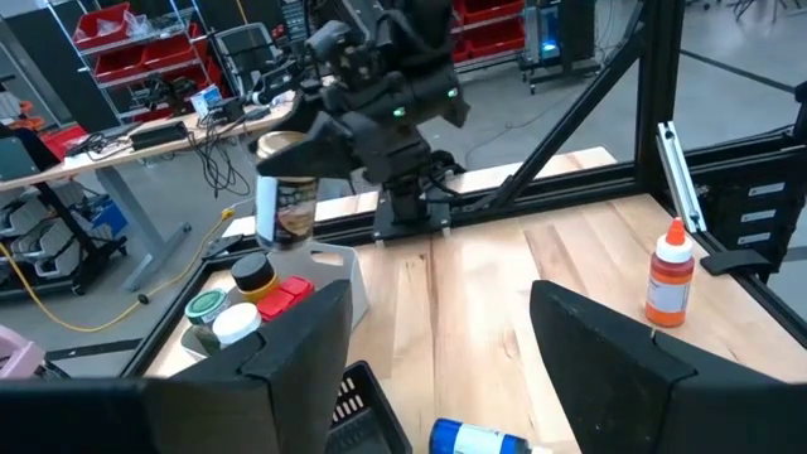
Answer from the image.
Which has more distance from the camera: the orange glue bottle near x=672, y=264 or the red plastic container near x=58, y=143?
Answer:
red plastic container
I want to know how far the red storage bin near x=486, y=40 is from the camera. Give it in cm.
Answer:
431.0
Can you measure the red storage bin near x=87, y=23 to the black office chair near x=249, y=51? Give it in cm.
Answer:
178.6
